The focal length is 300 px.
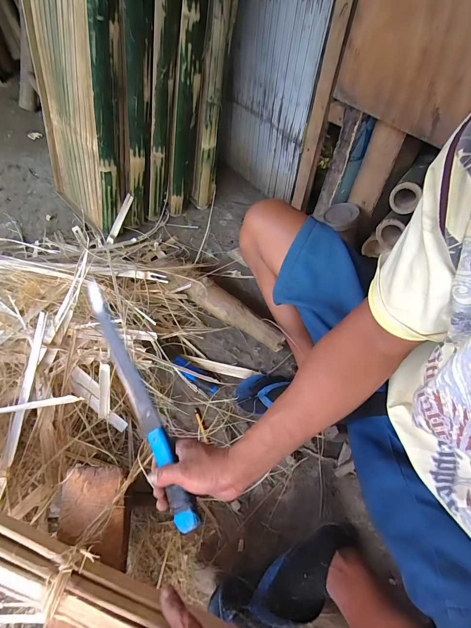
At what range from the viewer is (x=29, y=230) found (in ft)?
3.64

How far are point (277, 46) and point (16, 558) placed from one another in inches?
56.15

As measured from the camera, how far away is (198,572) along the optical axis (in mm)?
524

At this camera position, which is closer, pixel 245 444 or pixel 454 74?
pixel 245 444

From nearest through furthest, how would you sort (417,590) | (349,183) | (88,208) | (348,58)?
(417,590) < (348,58) < (349,183) < (88,208)

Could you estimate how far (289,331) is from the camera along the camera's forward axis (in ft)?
1.89

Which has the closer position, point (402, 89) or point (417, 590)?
point (417, 590)

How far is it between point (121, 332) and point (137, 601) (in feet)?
1.54

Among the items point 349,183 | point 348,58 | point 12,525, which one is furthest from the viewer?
point 349,183

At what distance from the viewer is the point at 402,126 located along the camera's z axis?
662mm

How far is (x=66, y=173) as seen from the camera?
1.11 m

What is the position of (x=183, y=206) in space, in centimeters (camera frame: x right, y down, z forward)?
(-19.5, -40.5, 114.6)

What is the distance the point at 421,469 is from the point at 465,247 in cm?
22.9

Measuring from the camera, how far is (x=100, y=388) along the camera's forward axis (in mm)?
652

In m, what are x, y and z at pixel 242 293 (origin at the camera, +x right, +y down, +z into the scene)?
(0.021, -0.060, 0.883)

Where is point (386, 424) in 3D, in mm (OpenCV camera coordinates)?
(214, 158, 431)

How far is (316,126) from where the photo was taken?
932 mm

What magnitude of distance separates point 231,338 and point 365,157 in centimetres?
64.8

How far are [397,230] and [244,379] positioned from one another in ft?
2.00

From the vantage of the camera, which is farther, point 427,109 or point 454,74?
point 427,109

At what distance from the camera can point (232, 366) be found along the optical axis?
0.75 m

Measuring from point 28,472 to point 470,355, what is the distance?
0.73 meters

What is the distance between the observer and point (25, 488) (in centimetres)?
56.8
